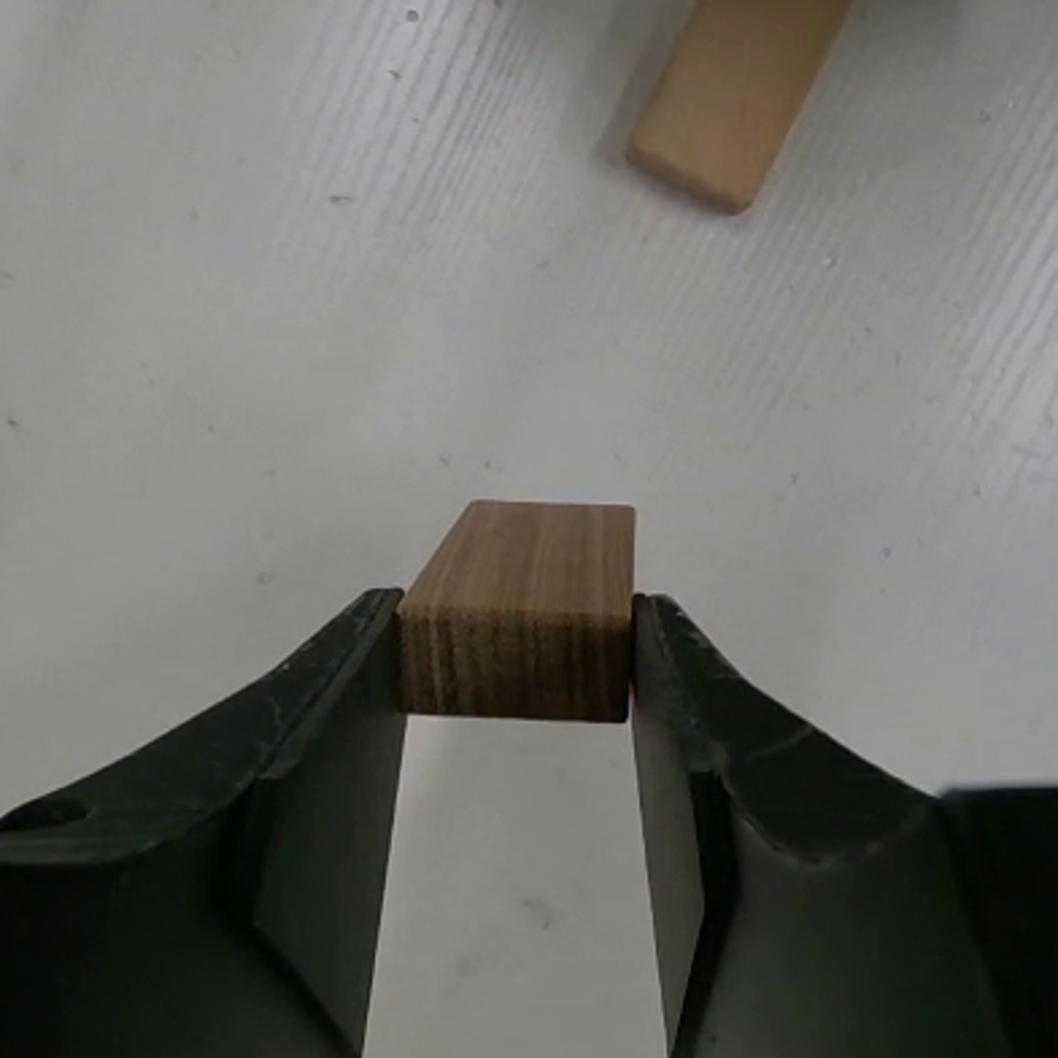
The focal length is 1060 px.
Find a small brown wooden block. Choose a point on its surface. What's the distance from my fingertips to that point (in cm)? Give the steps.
Where the fingertips would meet: at (513, 616), depth ≈ 14.9 cm
Small brown wooden block: at (522, 589), depth ≈ 14.4 cm
Ahead = object depth − fingertip depth = 14.4 − 14.9 = -0.5 cm
Right of the fingertips ≈ 0.1 cm
Down from the fingertips ≈ -0.4 cm
Straight-line distance = √(ahead² + right² + down²) = √((-0.5)² + 0.1² + (-0.4)²) = 0.6 cm
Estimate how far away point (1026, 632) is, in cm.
25.3
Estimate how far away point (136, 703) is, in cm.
25.4
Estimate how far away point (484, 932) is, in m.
0.262
